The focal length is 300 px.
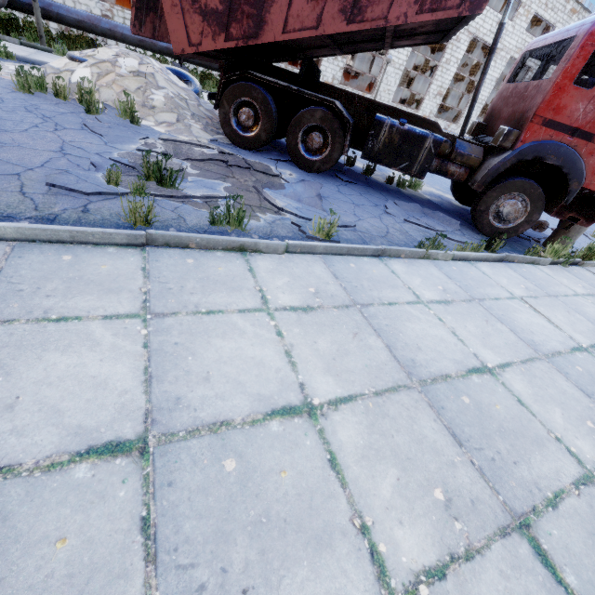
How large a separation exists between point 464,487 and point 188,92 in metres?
9.66

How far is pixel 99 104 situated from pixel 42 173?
3321 millimetres

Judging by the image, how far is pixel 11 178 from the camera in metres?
3.28

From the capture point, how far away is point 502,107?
6.70 meters

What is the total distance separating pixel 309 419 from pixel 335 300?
56.5 inches

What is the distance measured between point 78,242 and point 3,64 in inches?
312

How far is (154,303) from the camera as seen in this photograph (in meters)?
2.41

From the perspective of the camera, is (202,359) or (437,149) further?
(437,149)

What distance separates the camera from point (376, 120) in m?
5.71

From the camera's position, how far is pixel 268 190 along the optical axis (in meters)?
5.23

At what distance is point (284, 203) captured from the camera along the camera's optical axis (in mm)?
4969

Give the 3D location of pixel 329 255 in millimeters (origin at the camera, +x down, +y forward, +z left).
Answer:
(-558, 3924, -423)

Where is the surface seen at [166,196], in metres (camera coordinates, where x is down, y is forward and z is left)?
(-1.32, 3.88, 1.70)

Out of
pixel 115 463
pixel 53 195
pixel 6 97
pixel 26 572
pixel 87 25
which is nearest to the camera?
pixel 26 572

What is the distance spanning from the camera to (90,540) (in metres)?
1.26

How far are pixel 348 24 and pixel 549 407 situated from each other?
249 inches

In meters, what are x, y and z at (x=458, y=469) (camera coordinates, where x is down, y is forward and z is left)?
(1.15, 1.98, -1.08)

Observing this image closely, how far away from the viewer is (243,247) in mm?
3363

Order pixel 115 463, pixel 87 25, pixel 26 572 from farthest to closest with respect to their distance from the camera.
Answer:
1. pixel 87 25
2. pixel 115 463
3. pixel 26 572

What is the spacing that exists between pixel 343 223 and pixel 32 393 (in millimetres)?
4233

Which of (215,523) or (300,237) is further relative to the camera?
(300,237)

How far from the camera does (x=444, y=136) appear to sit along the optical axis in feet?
20.8

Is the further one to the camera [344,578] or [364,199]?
[364,199]
